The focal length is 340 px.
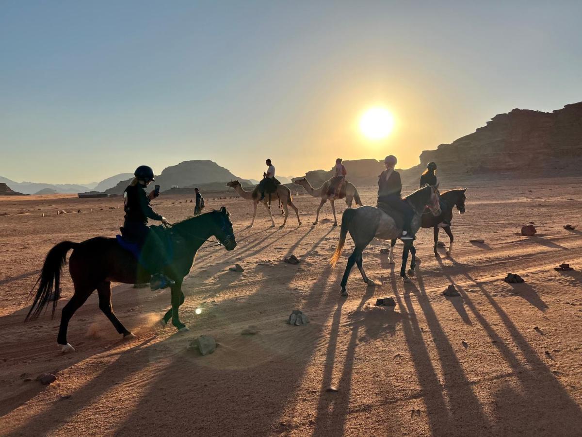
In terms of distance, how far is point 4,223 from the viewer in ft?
73.7

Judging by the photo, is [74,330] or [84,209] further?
[84,209]

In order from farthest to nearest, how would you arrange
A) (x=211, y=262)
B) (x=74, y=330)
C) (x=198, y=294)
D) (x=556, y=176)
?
1. (x=556, y=176)
2. (x=211, y=262)
3. (x=198, y=294)
4. (x=74, y=330)

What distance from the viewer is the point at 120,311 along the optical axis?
23.8 ft

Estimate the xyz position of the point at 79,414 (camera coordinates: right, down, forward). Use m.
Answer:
(-2.48, 2.30, 3.98)

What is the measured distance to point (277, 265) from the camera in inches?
419

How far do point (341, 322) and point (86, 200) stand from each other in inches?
2219

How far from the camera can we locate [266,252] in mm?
12656

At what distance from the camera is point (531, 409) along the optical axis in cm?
381

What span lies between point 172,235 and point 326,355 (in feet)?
11.4

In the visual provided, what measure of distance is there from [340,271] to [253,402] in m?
6.18

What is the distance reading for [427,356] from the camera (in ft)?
16.5

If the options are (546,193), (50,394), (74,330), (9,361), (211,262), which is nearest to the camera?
(50,394)

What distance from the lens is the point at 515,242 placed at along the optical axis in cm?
1270

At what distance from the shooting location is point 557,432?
3.49 metres

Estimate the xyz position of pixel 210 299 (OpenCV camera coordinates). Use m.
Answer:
(-1.87, 1.88, 7.85)

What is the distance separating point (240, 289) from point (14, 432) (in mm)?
5158

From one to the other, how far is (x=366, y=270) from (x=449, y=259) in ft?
9.70

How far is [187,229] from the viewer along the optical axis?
6.52 m

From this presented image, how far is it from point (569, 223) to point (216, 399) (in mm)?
19202

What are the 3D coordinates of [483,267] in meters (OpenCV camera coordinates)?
(5.52, 1.41, 9.71)

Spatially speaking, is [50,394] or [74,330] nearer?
[50,394]

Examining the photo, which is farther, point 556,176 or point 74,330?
point 556,176
